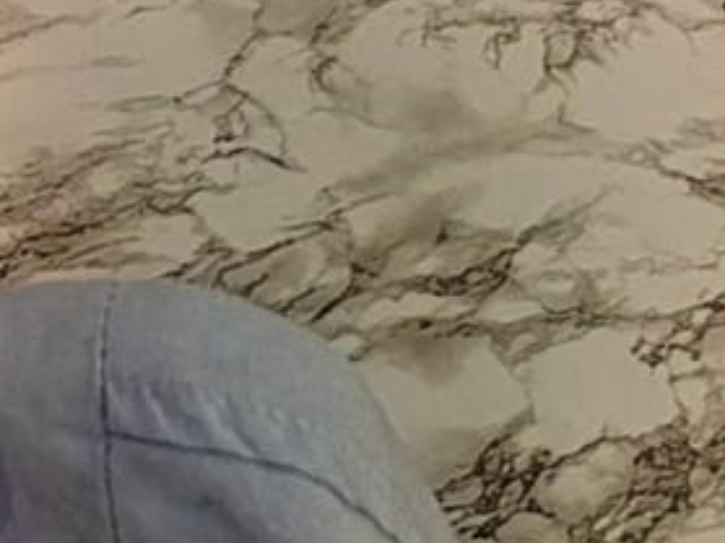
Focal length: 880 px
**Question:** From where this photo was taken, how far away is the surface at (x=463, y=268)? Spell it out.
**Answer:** three hundred six millimetres

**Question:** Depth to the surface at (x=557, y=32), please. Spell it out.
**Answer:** three hundred eighty-two millimetres

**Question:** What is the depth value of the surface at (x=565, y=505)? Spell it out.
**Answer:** two hundred sixty-nine millimetres

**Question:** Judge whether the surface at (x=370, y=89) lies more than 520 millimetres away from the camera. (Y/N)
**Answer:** N

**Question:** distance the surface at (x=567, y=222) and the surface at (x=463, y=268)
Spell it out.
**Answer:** fifty millimetres

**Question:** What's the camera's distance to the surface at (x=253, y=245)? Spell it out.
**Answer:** two hundred ninety-two millimetres

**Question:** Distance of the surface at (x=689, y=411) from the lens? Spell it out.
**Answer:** two hundred ninety-six millimetres

